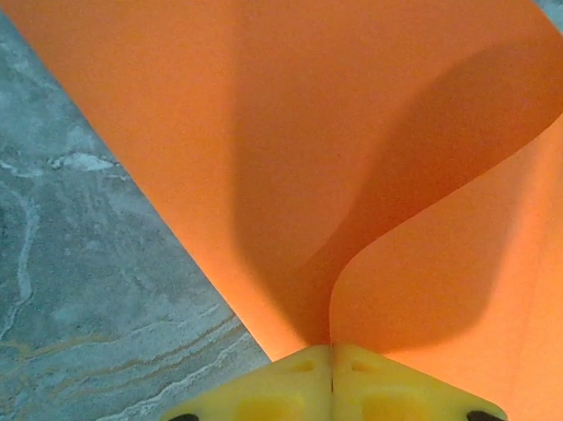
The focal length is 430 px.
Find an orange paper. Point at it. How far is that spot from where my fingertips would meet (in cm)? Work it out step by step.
Where the fingertips would meet: pixel (329, 368), depth ≈ 9.3 cm
Orange paper: pixel (351, 124), depth ≈ 9.4 cm
Ahead = object depth − fingertip depth = 9.4 − 9.3 = 0.1 cm
Right of the fingertips ≈ 0.5 cm
Down from the fingertips ≈ -5.3 cm
Straight-line distance = √(ahead² + right² + down²) = √(0.1² + 0.5² + (-5.3)²) = 5.3 cm
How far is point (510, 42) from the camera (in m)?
0.100
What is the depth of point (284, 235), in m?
0.093
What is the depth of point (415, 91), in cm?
9.7
